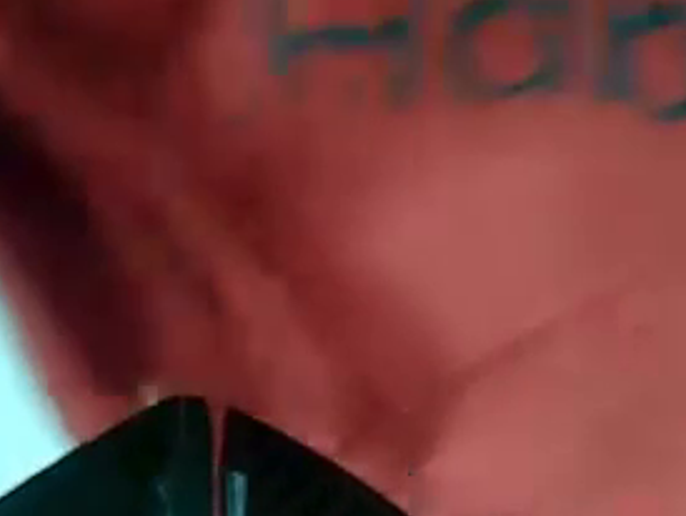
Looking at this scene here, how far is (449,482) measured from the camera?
0.497 ft

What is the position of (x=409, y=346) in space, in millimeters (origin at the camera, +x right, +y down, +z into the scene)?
(8, 11, 145)

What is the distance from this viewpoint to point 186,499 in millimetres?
124

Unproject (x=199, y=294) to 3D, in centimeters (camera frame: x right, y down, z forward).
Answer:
(-1.8, 0.5, 14.5)

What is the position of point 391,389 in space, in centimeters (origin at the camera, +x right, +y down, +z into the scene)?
(0.6, 1.7, 14.8)

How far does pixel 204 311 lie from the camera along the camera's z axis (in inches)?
5.74

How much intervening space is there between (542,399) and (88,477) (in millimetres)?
60

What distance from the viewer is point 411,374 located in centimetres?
14.7

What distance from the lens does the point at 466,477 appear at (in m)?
0.151

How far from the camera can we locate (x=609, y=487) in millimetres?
152

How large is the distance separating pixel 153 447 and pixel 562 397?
0.176ft

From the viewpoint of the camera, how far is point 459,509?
0.153 metres

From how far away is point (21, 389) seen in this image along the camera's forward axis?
0.585ft

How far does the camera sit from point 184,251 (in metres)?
0.141
